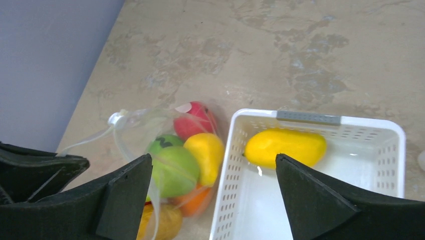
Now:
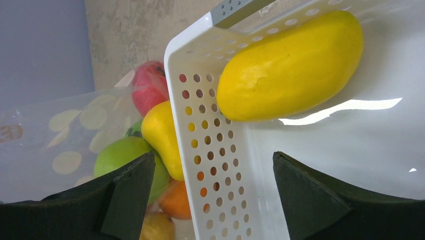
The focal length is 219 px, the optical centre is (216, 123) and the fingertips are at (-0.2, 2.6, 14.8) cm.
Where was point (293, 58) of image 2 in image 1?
[299, 146]
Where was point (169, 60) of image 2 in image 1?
[237, 116]
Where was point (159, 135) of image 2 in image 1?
[202, 153]
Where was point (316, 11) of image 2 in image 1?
[313, 131]
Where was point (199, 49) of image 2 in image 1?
[255, 120]
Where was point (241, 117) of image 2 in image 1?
[258, 162]
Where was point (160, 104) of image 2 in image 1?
[204, 134]
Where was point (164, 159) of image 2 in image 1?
[201, 169]
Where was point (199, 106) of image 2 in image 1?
[235, 146]
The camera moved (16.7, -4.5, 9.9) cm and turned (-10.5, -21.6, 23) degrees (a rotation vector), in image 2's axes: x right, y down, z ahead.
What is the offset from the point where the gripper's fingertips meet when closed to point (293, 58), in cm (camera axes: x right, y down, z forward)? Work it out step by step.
Match in image 1: (299, 146)
Lens distortion: small
With the camera's turn undone = (299, 146) rotated by (10.5, 21.6, -23) degrees = (410, 43)
Parallax in x = 410 - 293 = 117 px
Pixels from centre = 410 - 216 = 194 px
Depth = (focal length × move right - pixels from centre × move ahead) / parallax = (219 × 16.7 - 194 × 9.9) / 117 = (3657.3 - 1920.6) / 117 = 1736.7 / 117 = 14.8 cm
Right of the camera = (x - centre x) × depth / focal length = (293 - 216) × 14.8 / 219 = 5.2 cm
Down from the camera = (y - centre y) × depth / focal length = (58 - 123) × 14.8 / 219 = -4.4 cm
From the fingertips = (right, down, depth) - fingertips = (5.2, -4.4, 14.8) - (-0.2, 2.6, 14.8) = (5.4, -7.0, 0.0) cm
Between the fingers? no
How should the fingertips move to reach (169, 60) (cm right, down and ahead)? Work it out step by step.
Match in image 1: (237, 116)
Lens distortion: small
With the camera's turn undone = (237, 116) rotated by (10.5, 21.6, -23) degrees = (313, 46)
Parallax in x = 313 - 169 = 144 px
Pixels from centre = 313 - 216 = 97 px
Depth = (focal length × move right - pixels from centre × move ahead) / parallax = (219 × 16.7 - 97 × 9.9) / 144 = (3657.3 - 960.3) / 144 = 2697 / 144 = 18.7 cm
Right of the camera = (x - centre x) × depth / focal length = (169 - 216) × 18.7 / 219 = -4.0 cm
Down from the camera = (y - centre y) × depth / focal length = (60 - 123) × 18.7 / 219 = -5.4 cm
From the fingertips = (right, down, depth) - fingertips = (-4.0, -5.4, 18.7) - (-0.2, 2.6, 14.8) = (-3.8, -8.0, 3.9) cm
Between the fingers? no
